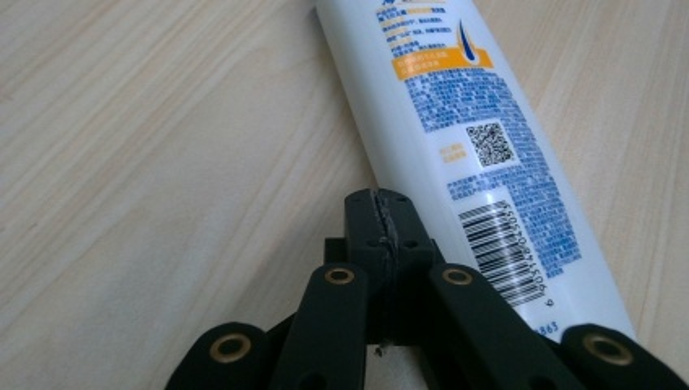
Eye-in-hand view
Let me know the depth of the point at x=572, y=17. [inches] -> about 6.7 in
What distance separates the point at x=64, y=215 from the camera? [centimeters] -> about 11.6 cm
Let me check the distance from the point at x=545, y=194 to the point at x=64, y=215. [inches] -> about 5.9 in
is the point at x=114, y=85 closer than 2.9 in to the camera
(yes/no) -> no
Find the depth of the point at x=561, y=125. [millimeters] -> about 151 mm
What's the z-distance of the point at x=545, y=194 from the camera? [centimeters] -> about 9.8 cm
